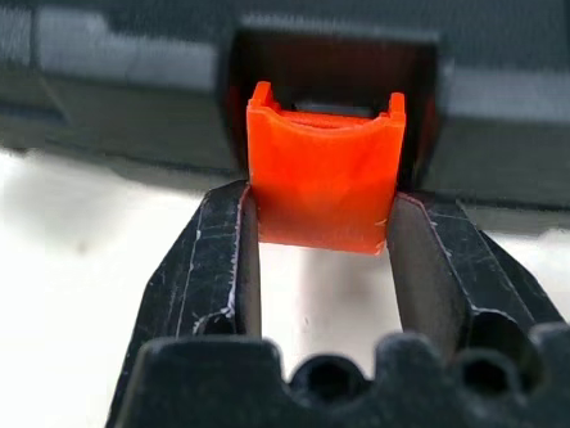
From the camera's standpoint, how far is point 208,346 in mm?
62

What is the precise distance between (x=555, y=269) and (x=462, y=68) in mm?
71

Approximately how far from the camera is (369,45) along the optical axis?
0.290 ft

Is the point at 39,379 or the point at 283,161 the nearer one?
the point at 283,161

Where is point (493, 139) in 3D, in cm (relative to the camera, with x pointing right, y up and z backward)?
(3.6, 1.3, -8.7)

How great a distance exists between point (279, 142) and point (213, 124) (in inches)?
0.54

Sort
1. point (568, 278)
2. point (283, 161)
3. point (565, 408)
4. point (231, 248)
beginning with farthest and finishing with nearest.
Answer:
point (568, 278) > point (283, 161) > point (231, 248) > point (565, 408)

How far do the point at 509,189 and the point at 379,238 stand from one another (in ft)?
0.091

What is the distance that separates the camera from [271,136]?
9.5 cm

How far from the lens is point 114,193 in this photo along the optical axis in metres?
0.145

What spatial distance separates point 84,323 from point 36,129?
5.0 cm

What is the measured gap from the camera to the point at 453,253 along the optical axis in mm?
78

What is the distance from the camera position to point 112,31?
93 mm

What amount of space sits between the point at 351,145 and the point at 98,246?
82 mm

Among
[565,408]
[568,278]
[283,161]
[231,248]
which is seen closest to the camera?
[565,408]

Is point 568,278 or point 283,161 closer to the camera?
point 283,161

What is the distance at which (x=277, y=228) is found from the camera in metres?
0.111

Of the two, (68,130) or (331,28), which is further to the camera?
(68,130)

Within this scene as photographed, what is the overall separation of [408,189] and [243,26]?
46 mm

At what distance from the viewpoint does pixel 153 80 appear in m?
0.093

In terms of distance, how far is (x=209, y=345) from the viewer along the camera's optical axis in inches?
2.46

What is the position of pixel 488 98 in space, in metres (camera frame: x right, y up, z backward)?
(0.034, 0.019, -0.083)

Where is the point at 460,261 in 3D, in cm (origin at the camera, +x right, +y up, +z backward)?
(2.6, -0.7, -7.6)
